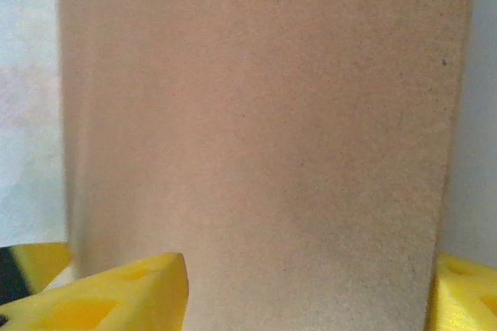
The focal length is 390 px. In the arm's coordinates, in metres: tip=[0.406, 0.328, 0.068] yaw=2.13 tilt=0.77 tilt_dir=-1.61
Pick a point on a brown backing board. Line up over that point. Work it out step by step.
Brown backing board: pixel (264, 38)
Spot straight below the gripper: (339, 247)
Error right in the picture ~ -0.032 m
Error up in the picture ~ 0.062 m
Picture right, in the arm's axes = (cos(yaw), sin(yaw)) = (cos(2.13), sin(2.13)) = (-0.531, 0.848)
Picture up, in the arm's axes = (-sin(yaw), cos(yaw)) = (-0.848, -0.531)
Move = error right * picture right + error up * picture up = -0.032 * (-0.531, 0.848) + 0.062 * (-0.848, -0.531) = (-0.036, -0.060) m
Goal = tip + move = (0.406, 0.328) + (-0.036, -0.060) = (0.370, 0.268) m
Length of the move = sqrt((-0.036)**2 + (-0.060)**2) = 0.070 m
Already lined up (within 0.02 m)? 0.070 >= 0.02, so no
